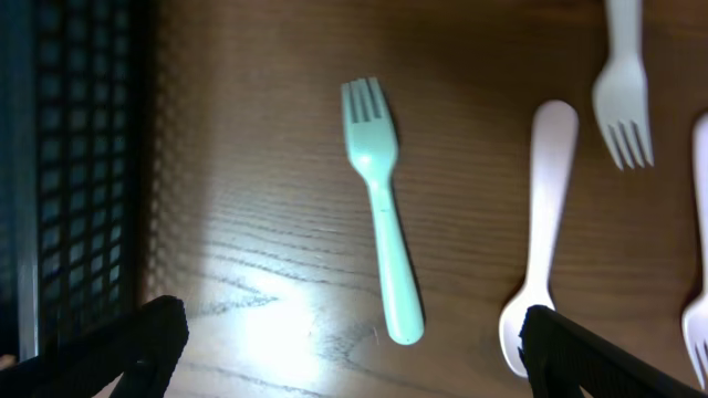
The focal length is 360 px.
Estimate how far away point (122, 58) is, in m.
0.177
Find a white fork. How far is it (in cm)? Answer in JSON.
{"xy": [621, 100], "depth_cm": 19.3}
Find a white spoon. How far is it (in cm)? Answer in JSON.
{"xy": [556, 117], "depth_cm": 19.5}
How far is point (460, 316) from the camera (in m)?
0.219
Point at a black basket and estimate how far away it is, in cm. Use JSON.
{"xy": [72, 40], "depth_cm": 14.6}
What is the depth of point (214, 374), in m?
0.233
